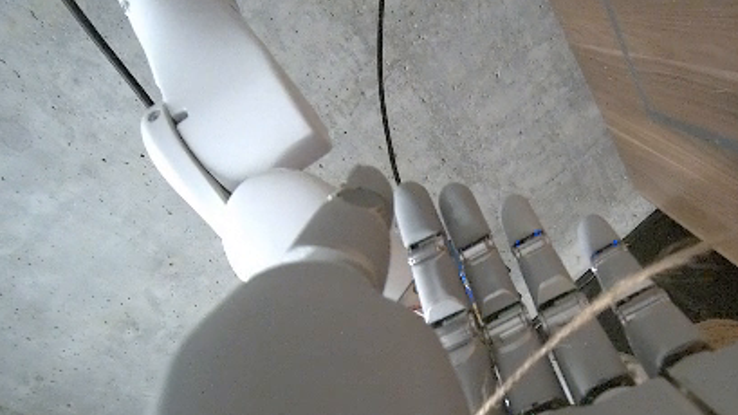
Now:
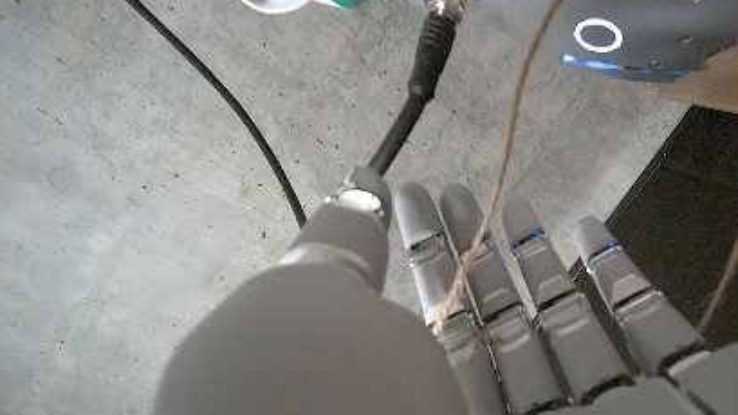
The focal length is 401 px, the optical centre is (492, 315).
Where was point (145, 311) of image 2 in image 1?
[77, 281]
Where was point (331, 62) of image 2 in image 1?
[330, 88]
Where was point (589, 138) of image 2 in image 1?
[564, 212]
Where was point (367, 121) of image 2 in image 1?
[356, 150]
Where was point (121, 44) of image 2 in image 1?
[108, 16]
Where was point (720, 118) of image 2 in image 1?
[680, 230]
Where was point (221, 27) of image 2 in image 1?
hidden
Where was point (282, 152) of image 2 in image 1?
hidden
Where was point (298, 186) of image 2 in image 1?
hidden
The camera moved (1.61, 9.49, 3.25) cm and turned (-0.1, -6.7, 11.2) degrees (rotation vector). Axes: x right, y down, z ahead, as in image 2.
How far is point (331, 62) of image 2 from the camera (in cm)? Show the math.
Same point in image 1: (330, 88)
Lens distortion: small, but non-square pixels can throw off triangulation
Depth by eye ~ 70.3 cm
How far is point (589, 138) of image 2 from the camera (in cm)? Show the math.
Same point in image 1: (564, 212)
Lens distortion: small, but non-square pixels can throw off triangulation
Depth by eye ~ 87.2 cm
